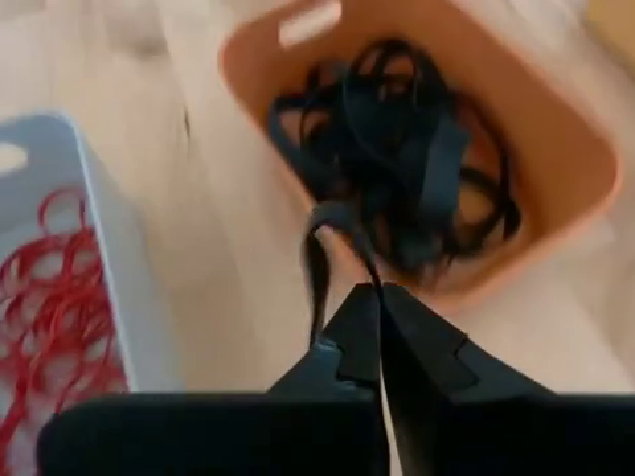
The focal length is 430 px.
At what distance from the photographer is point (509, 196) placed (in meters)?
0.265

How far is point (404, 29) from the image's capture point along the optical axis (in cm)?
28.9

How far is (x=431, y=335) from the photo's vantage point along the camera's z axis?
7.6 centimetres

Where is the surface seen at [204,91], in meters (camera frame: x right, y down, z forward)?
(-0.088, -0.115, 0.340)

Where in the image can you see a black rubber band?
(323, 245)

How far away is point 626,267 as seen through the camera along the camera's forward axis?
0.259 m

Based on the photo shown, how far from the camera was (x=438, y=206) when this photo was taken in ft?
0.722

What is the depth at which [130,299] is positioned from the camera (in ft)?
0.670

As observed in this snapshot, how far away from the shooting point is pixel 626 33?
30.8cm

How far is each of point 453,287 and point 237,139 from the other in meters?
0.184

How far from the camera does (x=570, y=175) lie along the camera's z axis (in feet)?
0.761

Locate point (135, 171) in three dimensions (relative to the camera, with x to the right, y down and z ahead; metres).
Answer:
(-0.130, -0.048, 0.313)

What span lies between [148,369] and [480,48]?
251 millimetres

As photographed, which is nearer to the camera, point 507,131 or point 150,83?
point 507,131

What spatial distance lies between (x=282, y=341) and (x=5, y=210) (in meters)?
0.195

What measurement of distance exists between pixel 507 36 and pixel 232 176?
9.84 inches

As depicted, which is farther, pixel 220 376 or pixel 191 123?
pixel 191 123

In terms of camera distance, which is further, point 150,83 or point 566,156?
point 150,83
